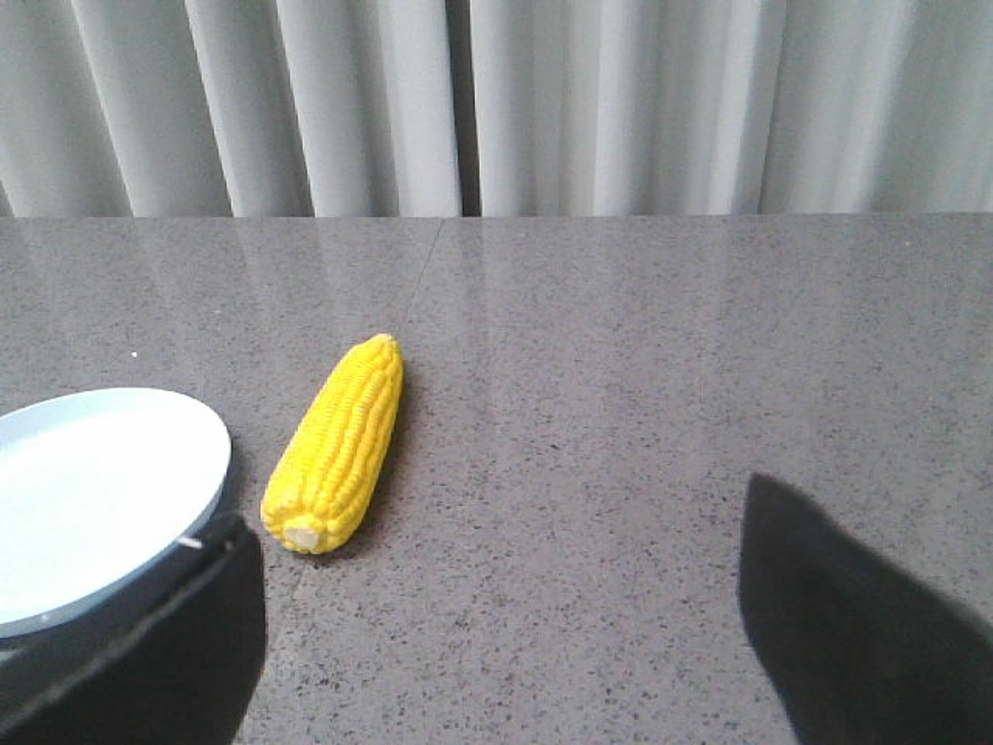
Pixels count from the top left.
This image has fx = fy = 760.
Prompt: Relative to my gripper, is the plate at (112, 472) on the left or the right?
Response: left

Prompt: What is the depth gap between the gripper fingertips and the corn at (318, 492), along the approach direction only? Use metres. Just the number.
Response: 0.227

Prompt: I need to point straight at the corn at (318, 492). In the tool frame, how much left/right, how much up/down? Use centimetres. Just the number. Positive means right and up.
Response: -8.9, -12.3

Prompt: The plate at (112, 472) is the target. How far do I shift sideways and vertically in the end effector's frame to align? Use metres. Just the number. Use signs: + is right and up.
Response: -0.227, -0.152

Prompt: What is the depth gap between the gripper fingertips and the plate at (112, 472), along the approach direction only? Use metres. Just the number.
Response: 0.299

